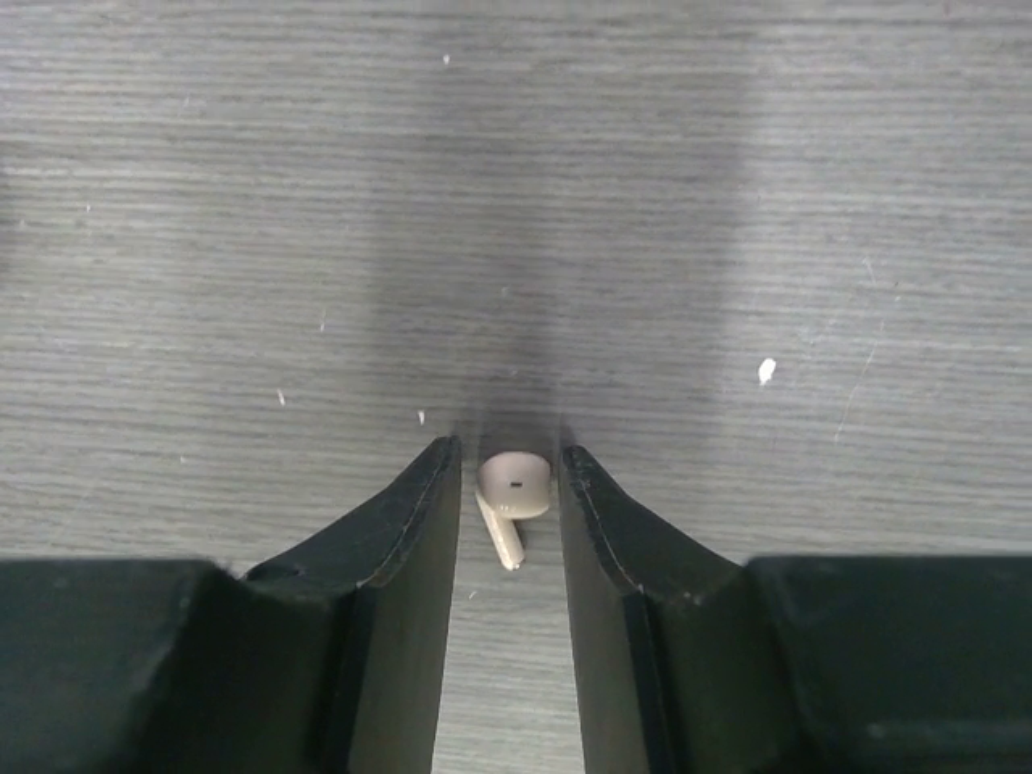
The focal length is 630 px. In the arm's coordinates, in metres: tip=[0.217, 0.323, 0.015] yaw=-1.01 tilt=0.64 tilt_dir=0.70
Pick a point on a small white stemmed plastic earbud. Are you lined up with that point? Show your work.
Small white stemmed plastic earbud: pixel (513, 479)
Where the gripper would land, going straight down: (506, 462)
Error right in the image ≈ 0.002 m
Error up in the image ≈ -0.004 m
Image right, in the arm's axes = (cos(yaw), sin(yaw)) = (cos(-1.01), sin(-1.01)) = (0.532, -0.847)
Image up, in the arm's axes = (-sin(yaw), cos(yaw)) = (0.847, 0.532)
Move = error right × image right + error up × image up = 0.002 × (0.532, -0.847) + (-0.004) × (0.847, 0.532) = (-0.002, -0.004) m
Target = tip + move = (0.217, 0.323) + (-0.002, -0.004) = (0.215, 0.319) m
Length of the move = √((-0.002)² + (-0.004)²) = 0.004 m
Lined up (within 0.02 m)? 0.004 < 0.02, so yes
